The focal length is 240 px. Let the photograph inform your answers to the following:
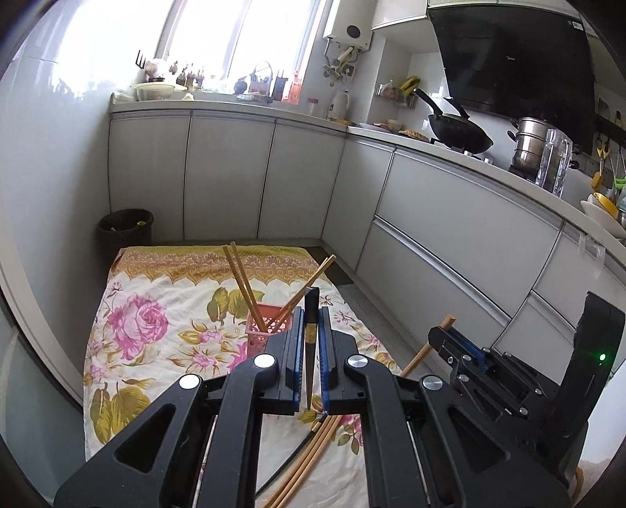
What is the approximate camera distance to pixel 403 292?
3.046 feet

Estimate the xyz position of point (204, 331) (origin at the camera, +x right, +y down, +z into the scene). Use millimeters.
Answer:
(-218, 153, 434)

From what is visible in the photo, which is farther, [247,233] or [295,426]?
[247,233]

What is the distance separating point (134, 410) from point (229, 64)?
6.110 ft

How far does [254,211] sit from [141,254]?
71.8 centimetres

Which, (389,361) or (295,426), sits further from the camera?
(389,361)

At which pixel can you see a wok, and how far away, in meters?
(457, 136), 0.809 meters

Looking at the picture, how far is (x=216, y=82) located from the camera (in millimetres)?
1218

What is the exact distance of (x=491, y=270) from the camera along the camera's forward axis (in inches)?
23.13

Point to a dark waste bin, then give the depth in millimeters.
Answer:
[125,230], 688 millimeters

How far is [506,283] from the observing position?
540 mm

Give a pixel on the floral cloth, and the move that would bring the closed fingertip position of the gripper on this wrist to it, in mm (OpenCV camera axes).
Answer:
(156,324), offset (-319, 106, 274)

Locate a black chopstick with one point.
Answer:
(311, 344)

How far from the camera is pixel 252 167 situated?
1.090 metres

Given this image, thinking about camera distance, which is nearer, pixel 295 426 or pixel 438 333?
pixel 438 333

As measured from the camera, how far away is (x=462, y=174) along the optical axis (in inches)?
25.76

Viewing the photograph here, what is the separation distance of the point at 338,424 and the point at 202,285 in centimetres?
43.6

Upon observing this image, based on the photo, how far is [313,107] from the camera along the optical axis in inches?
58.95

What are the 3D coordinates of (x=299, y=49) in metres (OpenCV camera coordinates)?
(-0.104, -1.545, 1.306)

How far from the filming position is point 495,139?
0.915 metres

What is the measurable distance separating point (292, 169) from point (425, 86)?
45.20 inches
